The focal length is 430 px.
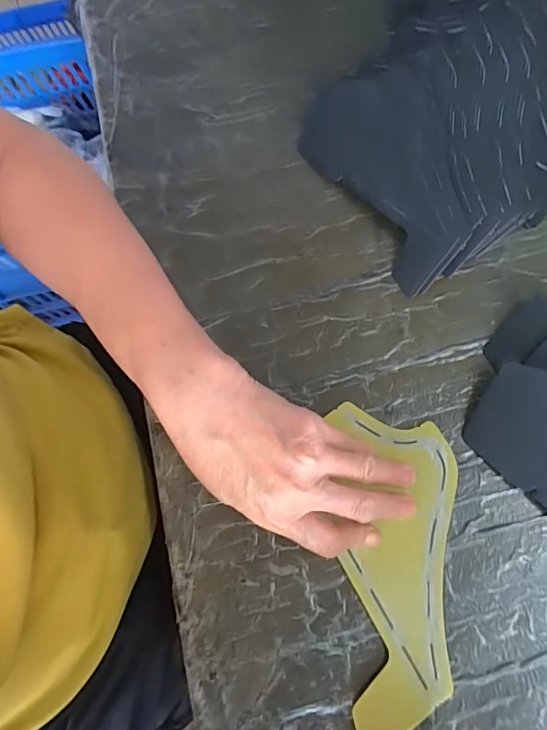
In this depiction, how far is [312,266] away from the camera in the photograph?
35.7 centimetres

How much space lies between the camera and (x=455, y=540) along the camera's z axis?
274 millimetres

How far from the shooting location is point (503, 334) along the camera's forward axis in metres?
0.305

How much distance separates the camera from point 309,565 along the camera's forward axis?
0.938 feet

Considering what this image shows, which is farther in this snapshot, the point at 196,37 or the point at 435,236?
the point at 196,37

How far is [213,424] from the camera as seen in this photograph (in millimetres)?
246

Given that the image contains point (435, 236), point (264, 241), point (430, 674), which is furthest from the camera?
point (264, 241)

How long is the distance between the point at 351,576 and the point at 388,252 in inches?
9.59

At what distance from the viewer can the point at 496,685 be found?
0.244 meters

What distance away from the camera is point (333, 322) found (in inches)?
13.28

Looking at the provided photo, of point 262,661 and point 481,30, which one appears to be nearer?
point 262,661

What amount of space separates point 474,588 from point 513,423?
0.111 metres

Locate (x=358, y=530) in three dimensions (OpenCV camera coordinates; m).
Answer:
(0.057, 0.103, 0.269)

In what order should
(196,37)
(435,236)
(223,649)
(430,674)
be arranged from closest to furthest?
(430,674) → (223,649) → (435,236) → (196,37)

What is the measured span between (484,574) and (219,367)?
0.700 ft

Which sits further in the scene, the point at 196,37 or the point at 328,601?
the point at 196,37

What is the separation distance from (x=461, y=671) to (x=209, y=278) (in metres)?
0.326

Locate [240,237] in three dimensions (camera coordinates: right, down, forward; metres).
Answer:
(-0.021, -0.109, 0.375)

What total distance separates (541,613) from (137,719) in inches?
12.15

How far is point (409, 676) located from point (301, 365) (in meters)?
0.209

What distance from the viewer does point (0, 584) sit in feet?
0.885

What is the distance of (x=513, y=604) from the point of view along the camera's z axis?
0.836ft

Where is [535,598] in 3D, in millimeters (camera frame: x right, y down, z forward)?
(169, 148, 253)
